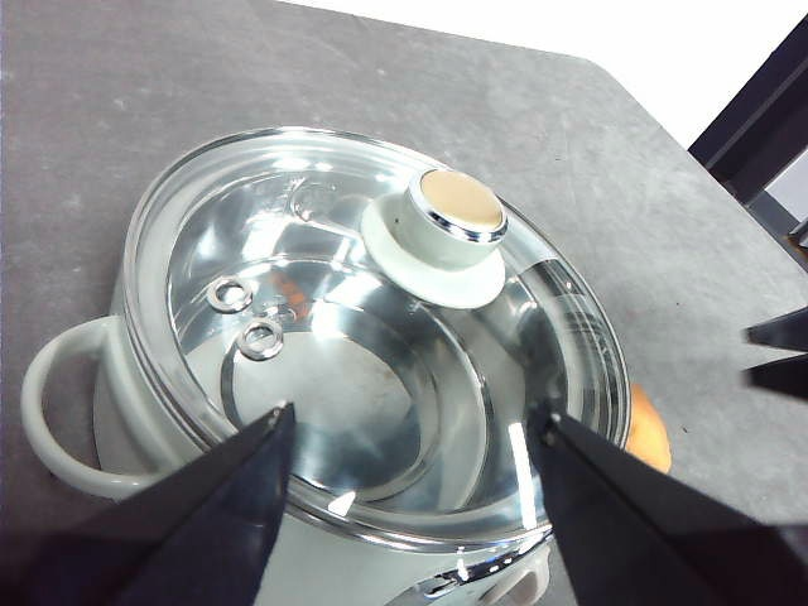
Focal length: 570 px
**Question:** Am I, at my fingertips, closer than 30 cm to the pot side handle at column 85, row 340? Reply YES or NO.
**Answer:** YES

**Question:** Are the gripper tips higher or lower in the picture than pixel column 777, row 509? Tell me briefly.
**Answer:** The gripper tips are higher in the picture.

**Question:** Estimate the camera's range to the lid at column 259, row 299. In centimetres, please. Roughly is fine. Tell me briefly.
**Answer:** Depth: 31 cm.

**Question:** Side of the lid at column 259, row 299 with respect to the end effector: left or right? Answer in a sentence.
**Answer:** I'm going with left.

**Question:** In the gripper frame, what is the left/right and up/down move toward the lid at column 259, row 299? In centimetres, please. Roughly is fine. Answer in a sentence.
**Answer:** The gripper should go 8 cm left and 4 cm down.

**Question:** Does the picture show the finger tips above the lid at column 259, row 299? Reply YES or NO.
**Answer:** NO.

